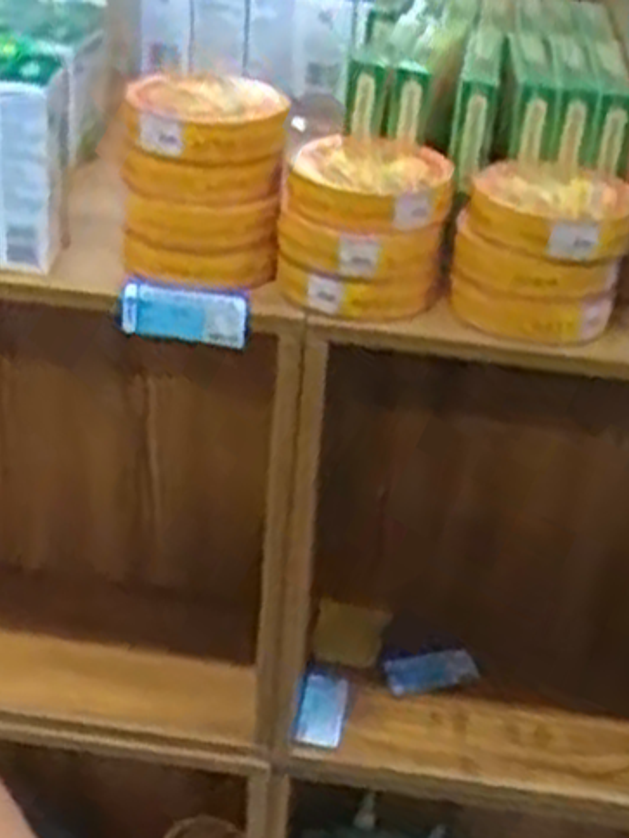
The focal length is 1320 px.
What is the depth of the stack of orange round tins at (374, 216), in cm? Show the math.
Edge pixels: (365, 138), (365, 321)
Actual span ≈ 12.8 cm
Apparent span = 321 − 138 = 183 px
Distance from the camera = focal length × actual span / apparent span = 1320 × 12.8 / 183 = 92.3 cm
